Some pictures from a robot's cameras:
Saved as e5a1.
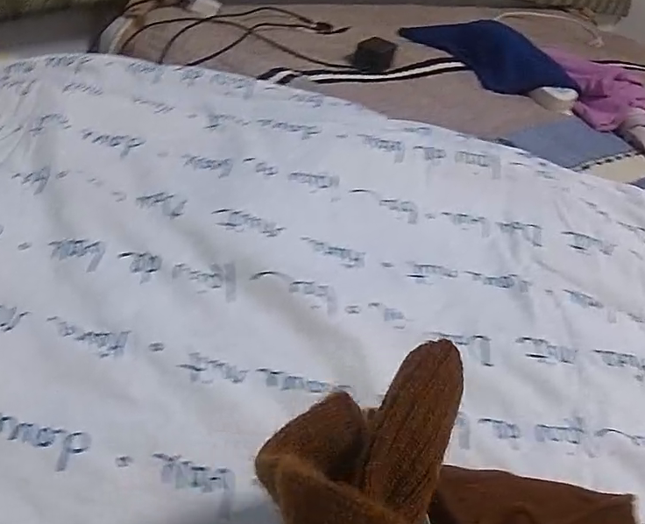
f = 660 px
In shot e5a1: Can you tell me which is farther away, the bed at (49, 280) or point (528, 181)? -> point (528, 181)
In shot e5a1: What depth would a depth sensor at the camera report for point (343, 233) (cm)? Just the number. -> 45.0
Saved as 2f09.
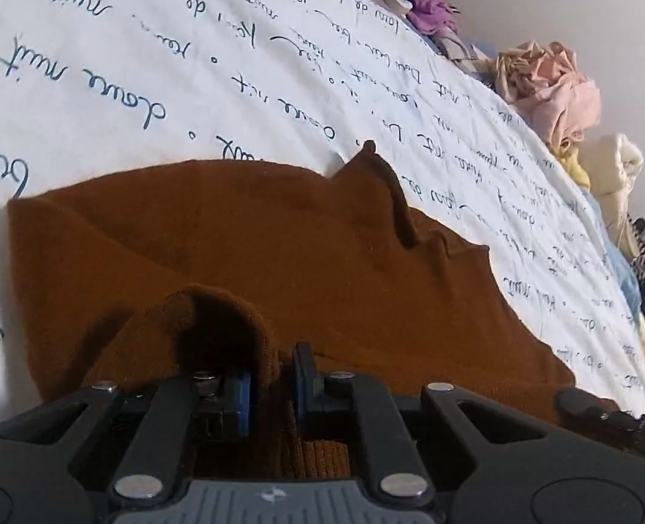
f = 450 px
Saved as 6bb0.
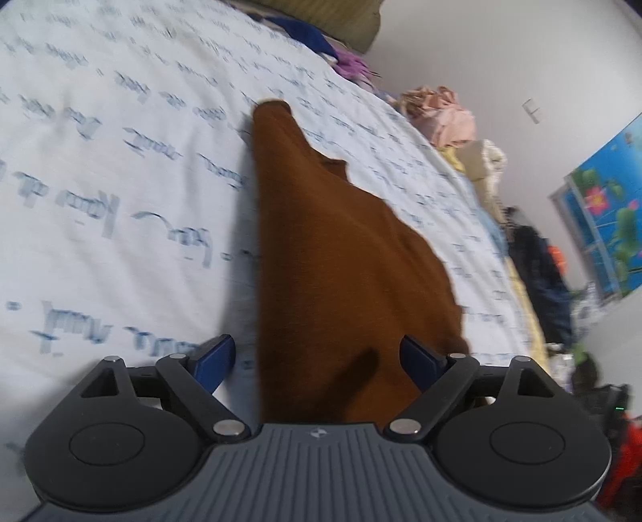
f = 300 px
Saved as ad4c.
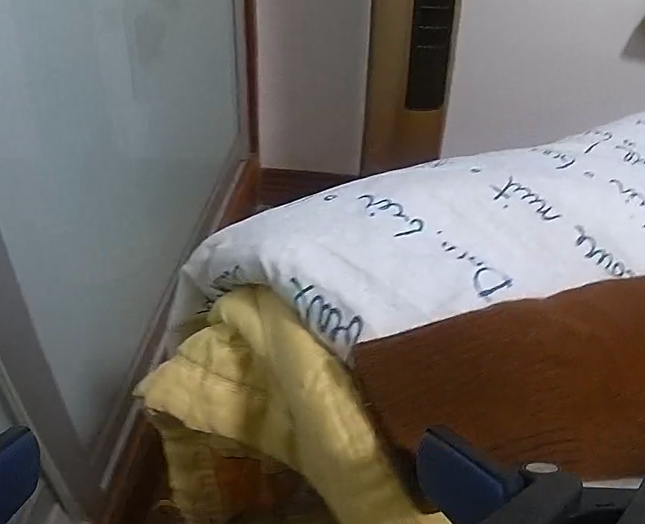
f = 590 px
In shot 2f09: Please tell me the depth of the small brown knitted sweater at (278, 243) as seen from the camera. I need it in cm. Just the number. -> 22.5
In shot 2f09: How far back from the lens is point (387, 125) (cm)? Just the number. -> 39.3
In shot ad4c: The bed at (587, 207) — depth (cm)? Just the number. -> 27.5
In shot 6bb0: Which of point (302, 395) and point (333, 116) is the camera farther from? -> point (333, 116)
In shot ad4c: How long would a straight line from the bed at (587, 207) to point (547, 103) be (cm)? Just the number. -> 87.1
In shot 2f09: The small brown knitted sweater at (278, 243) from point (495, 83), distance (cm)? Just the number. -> 106.9
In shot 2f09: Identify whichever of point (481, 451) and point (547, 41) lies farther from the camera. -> point (547, 41)
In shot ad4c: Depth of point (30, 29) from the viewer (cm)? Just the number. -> 36.4
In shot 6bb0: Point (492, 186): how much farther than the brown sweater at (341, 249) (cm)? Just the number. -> 64.7
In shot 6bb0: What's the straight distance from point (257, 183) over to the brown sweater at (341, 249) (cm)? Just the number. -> 8.1
